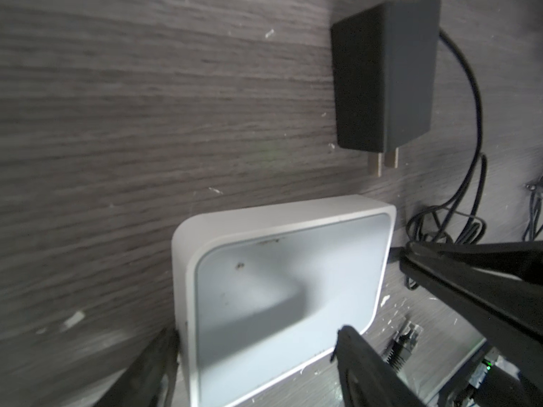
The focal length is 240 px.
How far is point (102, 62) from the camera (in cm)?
6.6
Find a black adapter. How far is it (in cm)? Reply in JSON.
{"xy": [384, 42], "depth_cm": 8.5}
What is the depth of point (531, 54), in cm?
20.6
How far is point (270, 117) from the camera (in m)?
0.096
